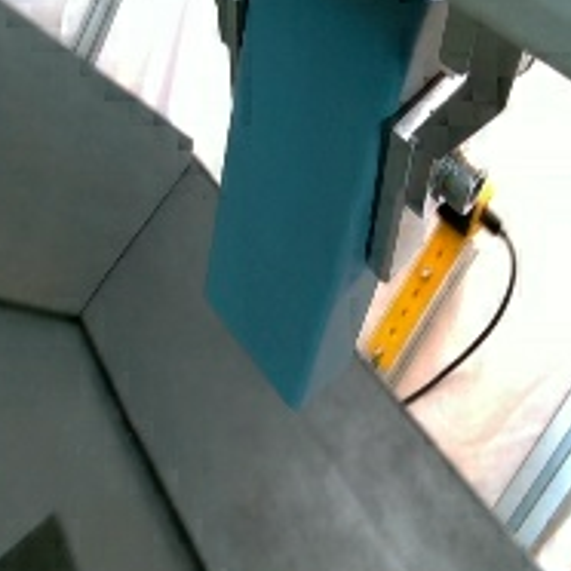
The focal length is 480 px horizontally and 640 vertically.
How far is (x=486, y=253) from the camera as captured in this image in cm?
51.3

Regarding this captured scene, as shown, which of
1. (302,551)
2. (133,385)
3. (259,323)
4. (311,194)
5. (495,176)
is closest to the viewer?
(311,194)

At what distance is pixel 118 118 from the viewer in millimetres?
534

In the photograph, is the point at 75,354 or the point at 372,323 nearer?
the point at 75,354

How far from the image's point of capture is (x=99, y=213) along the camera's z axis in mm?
506

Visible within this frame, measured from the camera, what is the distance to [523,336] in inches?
19.06

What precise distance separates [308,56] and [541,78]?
50.2 cm

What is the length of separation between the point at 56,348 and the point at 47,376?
3.8cm

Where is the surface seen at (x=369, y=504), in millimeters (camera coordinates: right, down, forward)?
(68, 133, 389)

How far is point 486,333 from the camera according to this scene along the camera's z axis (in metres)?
0.474

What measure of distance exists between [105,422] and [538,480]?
38.4 centimetres

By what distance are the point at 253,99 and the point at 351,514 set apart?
316mm

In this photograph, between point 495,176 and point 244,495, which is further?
point 495,176

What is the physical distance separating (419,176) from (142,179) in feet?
1.628

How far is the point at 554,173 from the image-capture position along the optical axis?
494 mm

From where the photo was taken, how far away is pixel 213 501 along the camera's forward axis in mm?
384

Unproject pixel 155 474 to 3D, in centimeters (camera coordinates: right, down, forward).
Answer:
(-10.8, 11.7, 39.9)

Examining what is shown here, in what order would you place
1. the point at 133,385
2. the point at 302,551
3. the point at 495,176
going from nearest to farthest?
the point at 302,551, the point at 133,385, the point at 495,176

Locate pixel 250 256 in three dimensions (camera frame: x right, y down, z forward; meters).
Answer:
(-0.011, -0.007, 0.144)

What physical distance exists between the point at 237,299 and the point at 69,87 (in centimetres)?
41.9

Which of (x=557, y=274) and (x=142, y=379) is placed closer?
(x=142, y=379)

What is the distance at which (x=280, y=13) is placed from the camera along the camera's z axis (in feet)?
0.374

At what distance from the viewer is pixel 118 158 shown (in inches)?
20.89
